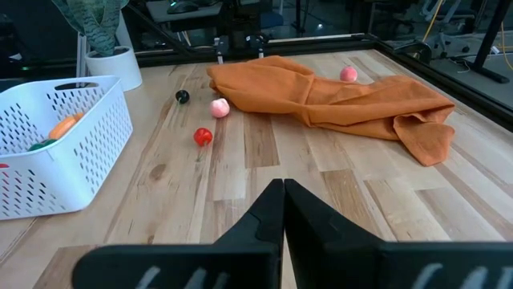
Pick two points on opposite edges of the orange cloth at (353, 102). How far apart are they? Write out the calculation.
Physical size ≈ 37.7 cm
Opposite edges: (226, 64), (454, 132)
Apparent size = √((454 - 226)² + (132 - 64)²) = 238 px
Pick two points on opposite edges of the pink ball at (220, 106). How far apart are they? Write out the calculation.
Physical size ≈ 3.2 cm
Opposite edges: (210, 111), (228, 104)
Apparent size = √((228 - 210)² + (111 - 104)²) = 19 px
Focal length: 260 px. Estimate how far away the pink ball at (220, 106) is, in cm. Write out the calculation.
Distance = focal length × physical size / apparent size = 260 × 3.2 / 19 = 43.8 cm
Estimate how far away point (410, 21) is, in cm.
401.4
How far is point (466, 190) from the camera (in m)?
0.27
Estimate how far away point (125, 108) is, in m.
0.38
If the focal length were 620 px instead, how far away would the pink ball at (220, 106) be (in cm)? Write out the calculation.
Distance = focal length × physical size / apparent size = 620 × 3.2 / 19 = 104.4 cm
